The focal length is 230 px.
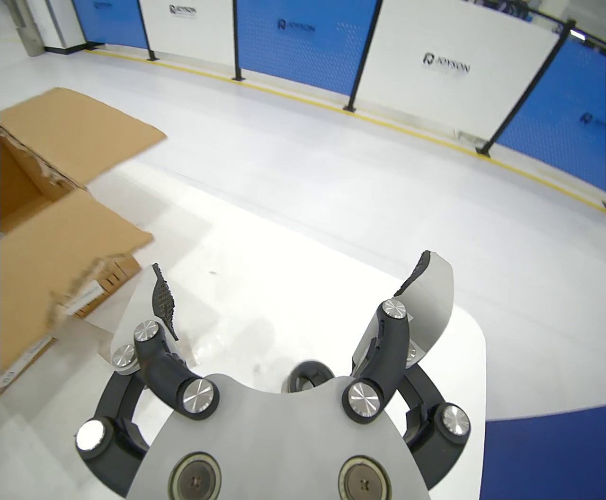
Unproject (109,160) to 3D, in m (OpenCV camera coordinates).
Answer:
(-0.204, -0.100, 0.260)

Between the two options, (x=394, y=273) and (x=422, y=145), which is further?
(x=422, y=145)

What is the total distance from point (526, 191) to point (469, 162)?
0.518m

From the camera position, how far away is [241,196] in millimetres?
1419

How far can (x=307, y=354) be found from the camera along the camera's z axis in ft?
1.036

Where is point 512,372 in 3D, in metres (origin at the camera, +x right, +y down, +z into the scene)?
(1.003, 0.553, 0.923)

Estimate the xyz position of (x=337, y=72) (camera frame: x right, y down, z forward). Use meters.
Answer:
(0.493, -1.707, 2.150)

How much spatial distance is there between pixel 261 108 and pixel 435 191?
1.717m

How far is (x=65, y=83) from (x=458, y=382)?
3.737m

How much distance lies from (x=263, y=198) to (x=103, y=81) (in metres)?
2.454

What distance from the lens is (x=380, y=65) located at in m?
1.956

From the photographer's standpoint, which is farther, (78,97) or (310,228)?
(310,228)

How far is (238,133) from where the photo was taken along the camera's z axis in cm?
184.8

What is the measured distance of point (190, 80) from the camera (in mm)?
2429

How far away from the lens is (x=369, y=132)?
207.0 cm

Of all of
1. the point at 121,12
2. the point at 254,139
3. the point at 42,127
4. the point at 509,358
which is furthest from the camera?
the point at 121,12

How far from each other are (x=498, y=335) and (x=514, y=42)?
2.149 meters

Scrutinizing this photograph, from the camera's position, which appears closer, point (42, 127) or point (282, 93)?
point (42, 127)

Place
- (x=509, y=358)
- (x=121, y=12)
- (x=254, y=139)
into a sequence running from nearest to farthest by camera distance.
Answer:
1. (x=509, y=358)
2. (x=254, y=139)
3. (x=121, y=12)

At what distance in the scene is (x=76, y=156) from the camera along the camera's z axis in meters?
0.260

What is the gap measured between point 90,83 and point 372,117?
9.592 feet

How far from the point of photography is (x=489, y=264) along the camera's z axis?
4.180 feet

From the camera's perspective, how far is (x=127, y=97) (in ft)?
6.913
